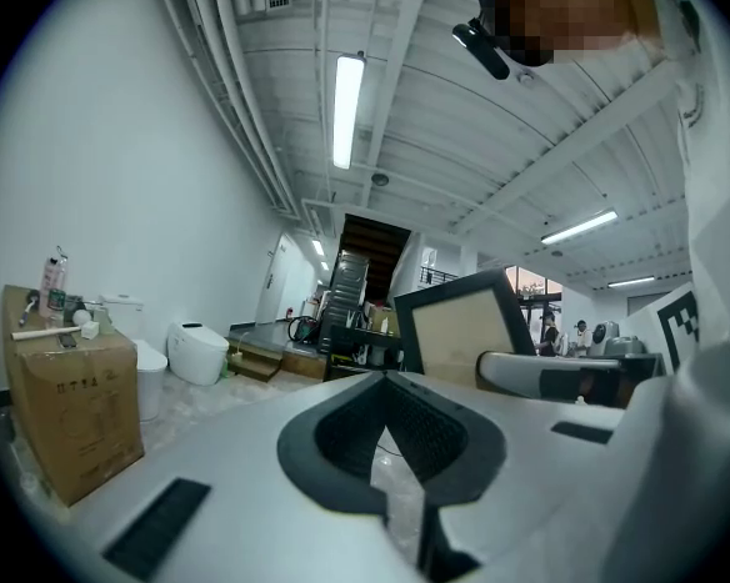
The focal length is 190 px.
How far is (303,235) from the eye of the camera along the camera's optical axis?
4491 millimetres

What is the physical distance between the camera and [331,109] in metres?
1.331

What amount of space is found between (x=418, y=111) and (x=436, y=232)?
77.61 inches

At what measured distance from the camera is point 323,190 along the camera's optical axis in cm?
287.4

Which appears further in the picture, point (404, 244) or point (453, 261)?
point (453, 261)

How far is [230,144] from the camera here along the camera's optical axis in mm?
1509

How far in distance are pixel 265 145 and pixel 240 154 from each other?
459mm

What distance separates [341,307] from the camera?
9.533 ft

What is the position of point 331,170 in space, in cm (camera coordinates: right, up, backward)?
(-48.9, 168.6, -234.9)

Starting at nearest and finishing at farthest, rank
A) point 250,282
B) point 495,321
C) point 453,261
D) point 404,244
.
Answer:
point 495,321
point 250,282
point 404,244
point 453,261

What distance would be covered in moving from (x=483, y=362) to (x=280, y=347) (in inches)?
117.06

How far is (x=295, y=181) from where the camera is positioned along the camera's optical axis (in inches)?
108.38

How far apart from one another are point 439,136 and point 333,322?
8.982 ft

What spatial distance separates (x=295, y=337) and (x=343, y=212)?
2360mm

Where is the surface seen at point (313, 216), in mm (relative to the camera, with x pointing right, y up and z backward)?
(-978, 1381, -3318)

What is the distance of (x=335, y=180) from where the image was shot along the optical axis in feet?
8.382

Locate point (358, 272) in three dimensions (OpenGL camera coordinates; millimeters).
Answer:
(-112, 301, -3026)

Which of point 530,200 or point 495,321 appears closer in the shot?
point 495,321

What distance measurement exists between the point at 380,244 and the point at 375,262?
0.494m

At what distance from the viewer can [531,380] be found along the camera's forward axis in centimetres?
8.9

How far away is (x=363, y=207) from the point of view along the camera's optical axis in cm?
279.7

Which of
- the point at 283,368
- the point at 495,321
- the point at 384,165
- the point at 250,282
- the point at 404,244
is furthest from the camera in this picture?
the point at 404,244
